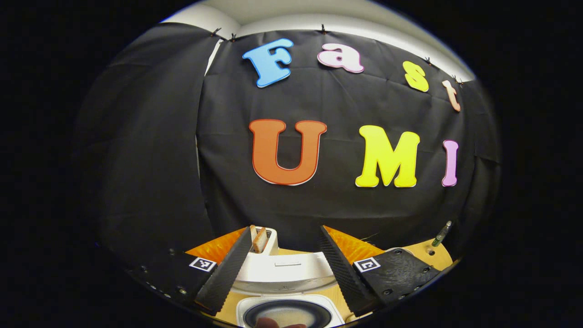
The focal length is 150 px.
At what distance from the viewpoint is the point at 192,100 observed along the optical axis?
1.515ft

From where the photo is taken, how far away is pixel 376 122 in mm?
514

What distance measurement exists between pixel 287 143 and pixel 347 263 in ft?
1.732

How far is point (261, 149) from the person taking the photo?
0.574 metres

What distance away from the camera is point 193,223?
50.3 centimetres

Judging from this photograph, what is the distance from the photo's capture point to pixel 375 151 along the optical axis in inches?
20.89

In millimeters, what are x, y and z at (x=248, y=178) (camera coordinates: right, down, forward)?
(-175, 62, 586)

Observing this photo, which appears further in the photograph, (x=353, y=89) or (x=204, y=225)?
(x=204, y=225)

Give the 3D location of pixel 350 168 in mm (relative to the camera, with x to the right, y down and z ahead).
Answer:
(240, 12, 553)

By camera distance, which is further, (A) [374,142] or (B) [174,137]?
(A) [374,142]

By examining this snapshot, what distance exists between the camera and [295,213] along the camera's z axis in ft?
1.900

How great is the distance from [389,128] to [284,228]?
67.7 centimetres

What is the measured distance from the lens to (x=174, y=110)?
39.7 cm

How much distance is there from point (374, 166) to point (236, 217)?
67.4cm

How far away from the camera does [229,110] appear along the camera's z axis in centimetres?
54.9

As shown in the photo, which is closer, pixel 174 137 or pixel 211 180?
pixel 174 137

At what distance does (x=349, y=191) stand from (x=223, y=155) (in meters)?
0.552
